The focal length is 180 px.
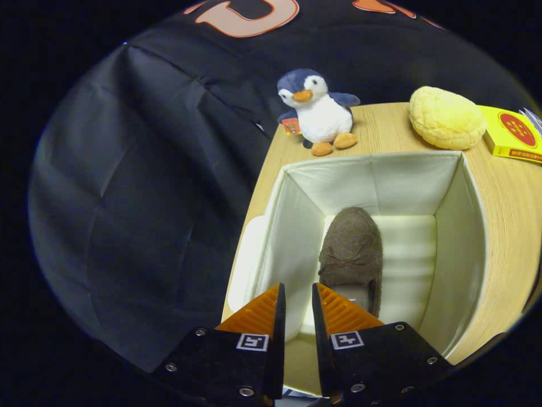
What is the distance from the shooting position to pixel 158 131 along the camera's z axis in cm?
54.4

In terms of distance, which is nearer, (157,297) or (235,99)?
(157,297)

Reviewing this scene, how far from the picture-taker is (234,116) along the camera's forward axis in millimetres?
679

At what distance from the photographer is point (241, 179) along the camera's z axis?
2.648ft

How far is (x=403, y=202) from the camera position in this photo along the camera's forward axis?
191 millimetres

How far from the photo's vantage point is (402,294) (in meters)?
0.18

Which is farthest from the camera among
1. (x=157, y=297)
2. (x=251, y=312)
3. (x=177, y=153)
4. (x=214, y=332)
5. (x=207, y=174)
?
(x=207, y=174)

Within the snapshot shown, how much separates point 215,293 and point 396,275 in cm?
69.2

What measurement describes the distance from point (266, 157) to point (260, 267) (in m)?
0.41

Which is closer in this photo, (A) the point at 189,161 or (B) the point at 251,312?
(B) the point at 251,312

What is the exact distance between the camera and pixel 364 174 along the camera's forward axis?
0.548ft

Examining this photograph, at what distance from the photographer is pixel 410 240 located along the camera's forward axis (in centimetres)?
20.4

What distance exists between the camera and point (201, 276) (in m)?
0.64

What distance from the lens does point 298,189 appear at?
8.42 inches

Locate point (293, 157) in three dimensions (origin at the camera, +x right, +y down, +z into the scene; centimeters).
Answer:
(5.3, -13.3, 44.9)

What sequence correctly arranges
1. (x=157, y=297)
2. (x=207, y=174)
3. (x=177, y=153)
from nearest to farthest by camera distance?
(x=157, y=297) → (x=177, y=153) → (x=207, y=174)

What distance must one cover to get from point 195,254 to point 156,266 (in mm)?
169

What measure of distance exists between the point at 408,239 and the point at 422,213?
1.94 inches

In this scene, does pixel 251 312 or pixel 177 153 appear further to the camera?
pixel 177 153

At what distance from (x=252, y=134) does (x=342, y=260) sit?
72.2 cm

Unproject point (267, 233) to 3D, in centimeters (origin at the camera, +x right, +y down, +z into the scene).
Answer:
(-0.3, 3.2, 17.4)

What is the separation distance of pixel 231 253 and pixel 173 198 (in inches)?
13.89

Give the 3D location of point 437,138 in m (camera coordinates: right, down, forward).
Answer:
(0.276, -0.135, 0.199)
